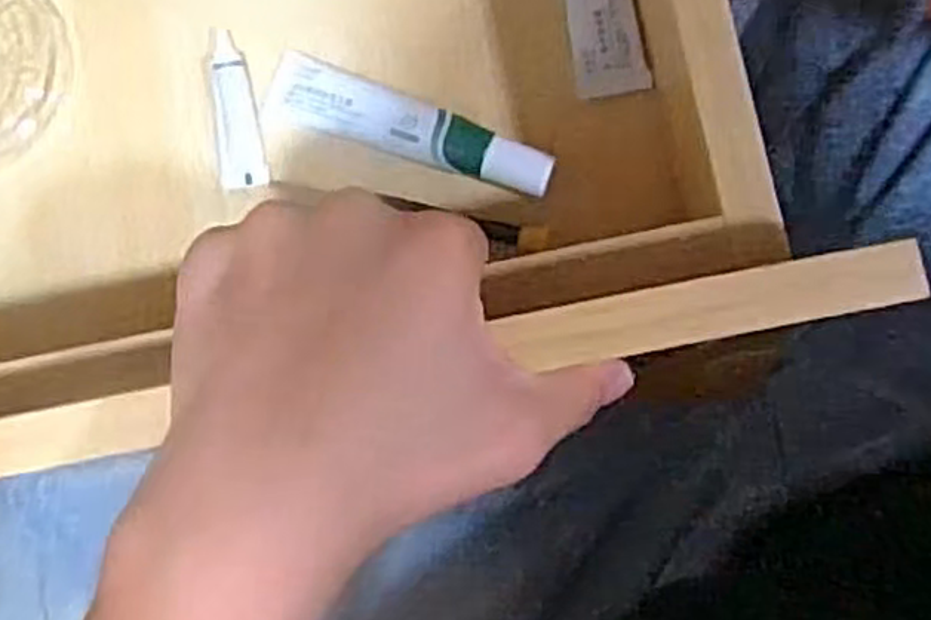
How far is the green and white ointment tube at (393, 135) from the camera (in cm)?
40.1
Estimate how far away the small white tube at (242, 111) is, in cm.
41.2
